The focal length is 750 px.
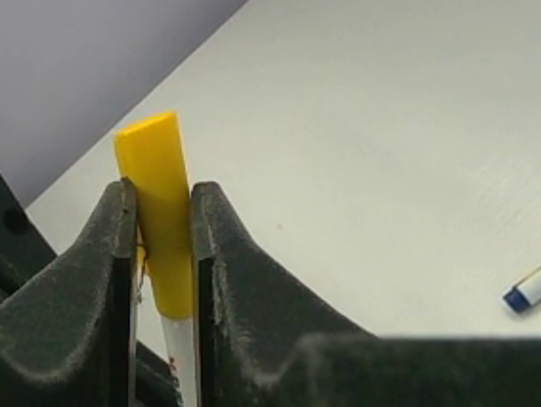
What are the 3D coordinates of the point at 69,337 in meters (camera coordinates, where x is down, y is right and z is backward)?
(0.014, -0.020, -0.076)

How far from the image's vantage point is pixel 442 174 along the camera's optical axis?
43.8 cm

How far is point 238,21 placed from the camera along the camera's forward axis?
28.17 inches

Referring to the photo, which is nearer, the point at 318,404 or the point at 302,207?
the point at 318,404

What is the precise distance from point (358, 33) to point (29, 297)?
523 mm

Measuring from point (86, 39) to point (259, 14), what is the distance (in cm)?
16.9

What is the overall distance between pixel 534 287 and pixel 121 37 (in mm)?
494

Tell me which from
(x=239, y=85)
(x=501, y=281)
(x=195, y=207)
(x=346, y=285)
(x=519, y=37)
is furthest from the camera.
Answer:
(x=239, y=85)

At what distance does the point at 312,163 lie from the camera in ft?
1.67

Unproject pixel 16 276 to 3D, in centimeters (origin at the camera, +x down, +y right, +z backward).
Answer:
(1.8, -6.3, -18.3)

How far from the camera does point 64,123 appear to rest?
0.73 metres

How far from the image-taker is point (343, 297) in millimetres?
419

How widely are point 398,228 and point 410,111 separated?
0.313 ft

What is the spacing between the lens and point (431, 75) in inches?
19.71

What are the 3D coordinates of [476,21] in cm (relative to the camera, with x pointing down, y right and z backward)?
(-12.2, 13.7, -51.2)

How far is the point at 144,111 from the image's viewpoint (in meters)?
0.71

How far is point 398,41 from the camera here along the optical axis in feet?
1.79

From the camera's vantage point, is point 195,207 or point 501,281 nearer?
point 195,207

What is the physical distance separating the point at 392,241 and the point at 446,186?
4.3 cm

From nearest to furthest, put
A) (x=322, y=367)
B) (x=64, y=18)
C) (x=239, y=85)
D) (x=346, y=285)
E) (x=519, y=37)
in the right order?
(x=322, y=367) → (x=346, y=285) → (x=519, y=37) → (x=239, y=85) → (x=64, y=18)

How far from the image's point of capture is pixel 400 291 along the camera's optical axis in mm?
401

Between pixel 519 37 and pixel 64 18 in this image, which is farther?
pixel 64 18

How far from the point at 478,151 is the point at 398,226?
0.201 ft
